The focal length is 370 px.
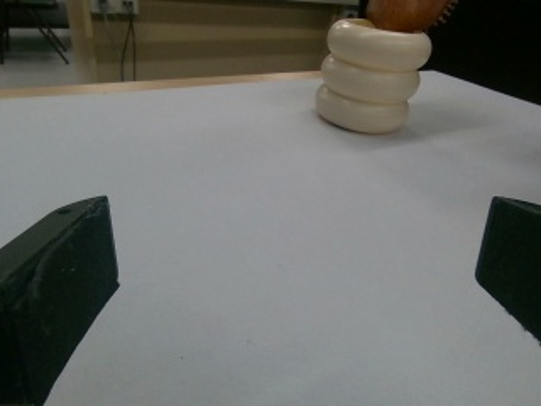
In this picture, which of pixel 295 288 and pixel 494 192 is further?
pixel 494 192

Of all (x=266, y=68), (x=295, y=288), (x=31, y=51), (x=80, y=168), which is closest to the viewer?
(x=295, y=288)

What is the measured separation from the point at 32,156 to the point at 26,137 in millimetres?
37

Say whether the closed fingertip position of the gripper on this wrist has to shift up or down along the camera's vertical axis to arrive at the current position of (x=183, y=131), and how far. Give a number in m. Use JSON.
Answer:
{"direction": "up", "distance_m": 0.070}

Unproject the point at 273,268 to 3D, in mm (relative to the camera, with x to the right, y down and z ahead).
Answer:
(1, 37, 208)

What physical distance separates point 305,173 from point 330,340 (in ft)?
0.525

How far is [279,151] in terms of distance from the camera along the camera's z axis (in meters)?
0.334

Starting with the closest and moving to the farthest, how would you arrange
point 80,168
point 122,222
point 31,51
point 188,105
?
point 122,222, point 80,168, point 188,105, point 31,51

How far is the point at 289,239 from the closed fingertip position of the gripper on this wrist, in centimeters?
12.2

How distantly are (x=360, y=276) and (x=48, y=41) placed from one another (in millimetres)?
3530

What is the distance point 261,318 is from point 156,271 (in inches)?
2.45

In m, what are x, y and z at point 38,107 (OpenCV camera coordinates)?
(-0.229, -0.094, 0.351)

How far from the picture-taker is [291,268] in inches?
8.27

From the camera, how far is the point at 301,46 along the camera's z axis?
5.776 ft

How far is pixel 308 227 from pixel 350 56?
20.1cm

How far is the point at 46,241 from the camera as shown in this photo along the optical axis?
67 mm

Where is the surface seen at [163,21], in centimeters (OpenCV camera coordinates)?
(-43.3, -73.3, 145.9)

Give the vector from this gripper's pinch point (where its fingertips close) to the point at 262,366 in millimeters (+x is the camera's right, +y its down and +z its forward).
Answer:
(-9, 68, 46)

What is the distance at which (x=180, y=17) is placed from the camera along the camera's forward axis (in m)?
1.482

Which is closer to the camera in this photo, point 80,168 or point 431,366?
point 431,366

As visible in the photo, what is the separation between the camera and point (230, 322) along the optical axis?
6.86 inches

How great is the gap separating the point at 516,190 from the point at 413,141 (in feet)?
0.353

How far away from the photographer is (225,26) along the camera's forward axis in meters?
1.572

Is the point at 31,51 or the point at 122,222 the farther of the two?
the point at 31,51

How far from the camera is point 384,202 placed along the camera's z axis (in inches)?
11.11

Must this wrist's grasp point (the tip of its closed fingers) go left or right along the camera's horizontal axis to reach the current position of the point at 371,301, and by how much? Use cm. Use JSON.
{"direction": "right", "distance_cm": 4.8}

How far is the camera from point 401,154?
36.1cm
